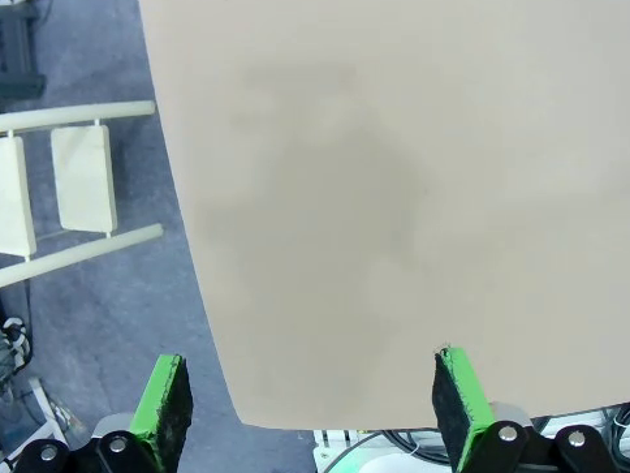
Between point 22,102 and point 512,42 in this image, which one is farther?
point 22,102

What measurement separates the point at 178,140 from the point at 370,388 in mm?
259

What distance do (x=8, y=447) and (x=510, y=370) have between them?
2753 millimetres

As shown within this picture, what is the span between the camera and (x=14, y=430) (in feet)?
6.509

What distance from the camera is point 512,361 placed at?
35.1cm

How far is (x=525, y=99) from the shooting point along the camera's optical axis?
29.2 centimetres

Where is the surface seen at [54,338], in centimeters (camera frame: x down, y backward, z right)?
(40.1, -163.2, -102.3)

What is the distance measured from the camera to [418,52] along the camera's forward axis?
29.9 cm

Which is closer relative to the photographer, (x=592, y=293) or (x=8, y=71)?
(x=592, y=293)

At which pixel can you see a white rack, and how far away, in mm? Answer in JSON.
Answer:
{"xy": [11, 203], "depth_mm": 1005}

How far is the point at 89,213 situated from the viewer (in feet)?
3.899

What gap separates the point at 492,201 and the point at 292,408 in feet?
0.825

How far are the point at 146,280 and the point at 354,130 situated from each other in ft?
4.090

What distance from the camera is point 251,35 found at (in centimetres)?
32.0

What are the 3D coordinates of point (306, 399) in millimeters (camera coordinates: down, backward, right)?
(145, -405, -7)

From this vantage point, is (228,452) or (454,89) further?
(228,452)

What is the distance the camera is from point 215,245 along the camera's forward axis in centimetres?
37.8

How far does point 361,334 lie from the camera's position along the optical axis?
1.224 feet
